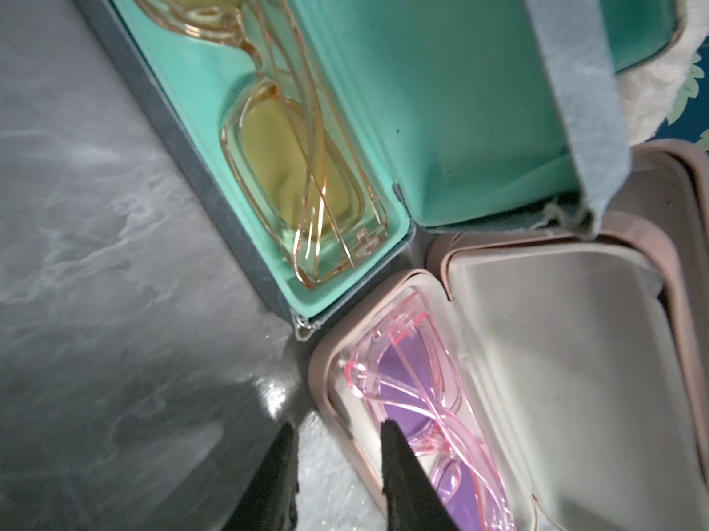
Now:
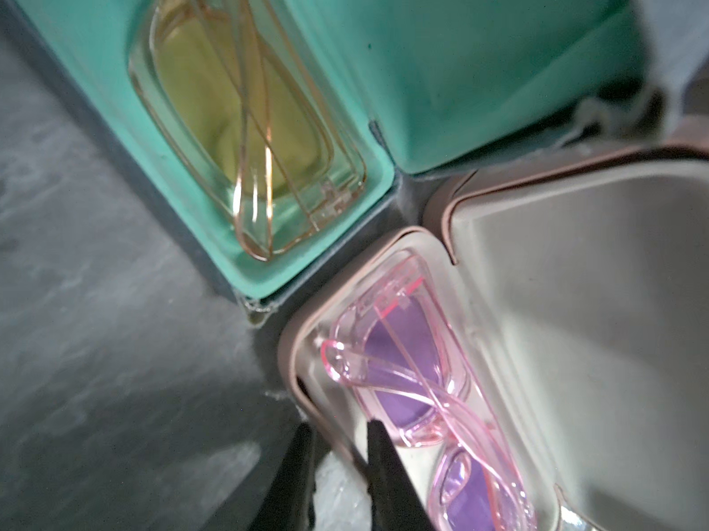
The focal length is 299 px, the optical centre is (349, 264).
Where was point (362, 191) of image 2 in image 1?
[386, 236]
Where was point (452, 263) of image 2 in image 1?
[448, 299]
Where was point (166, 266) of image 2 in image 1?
[232, 287]
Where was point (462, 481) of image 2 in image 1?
[452, 490]
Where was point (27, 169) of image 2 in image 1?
[143, 208]
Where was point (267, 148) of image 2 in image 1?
[321, 199]
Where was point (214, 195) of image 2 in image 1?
[274, 232]
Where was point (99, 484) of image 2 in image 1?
[168, 462]
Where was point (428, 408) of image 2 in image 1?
[426, 422]
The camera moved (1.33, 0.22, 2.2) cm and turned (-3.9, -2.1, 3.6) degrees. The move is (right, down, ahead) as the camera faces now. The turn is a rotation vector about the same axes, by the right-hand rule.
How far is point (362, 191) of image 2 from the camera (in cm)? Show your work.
In image 1: (386, 236)
Lens distortion: small
Corrected for the turn = (386, 236) rotated by (3.9, 2.1, -3.6) degrees = (395, 212)
Parallax in x = 395 - 362 = 33 px
Pixels from centre = 395 - 349 = 46 px
Depth = (focal length * move right - pixels from centre * move ahead) / parallax = (299 * 1.33 - 46 * 2.2) / 33 = (397.67 - 101.2) / 33 = 296.47 / 33 = 9.0 cm
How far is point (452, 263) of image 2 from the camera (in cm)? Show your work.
In image 1: (448, 299)
Lens distortion: small
Corrected for the turn = (448, 299) rotated by (3.9, 2.1, -3.6) degrees = (461, 272)
Parallax in x = 461 - 452 = 9 px, too small to triangulate
Depth ≈ 11.1 cm
